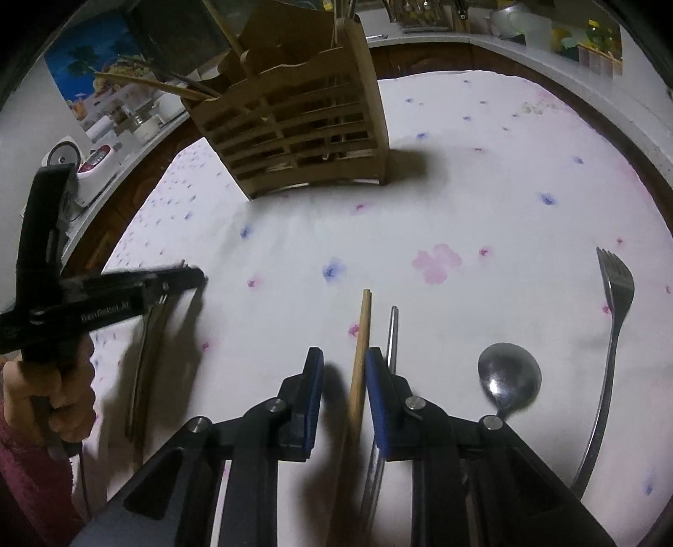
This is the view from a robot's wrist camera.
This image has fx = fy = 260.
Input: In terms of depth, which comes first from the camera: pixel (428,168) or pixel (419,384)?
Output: Pixel (419,384) sits closer.
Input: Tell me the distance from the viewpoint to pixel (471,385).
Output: It's roughly 4.1 inches from the lens.
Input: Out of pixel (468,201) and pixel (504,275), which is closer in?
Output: Pixel (504,275) is closer to the camera.
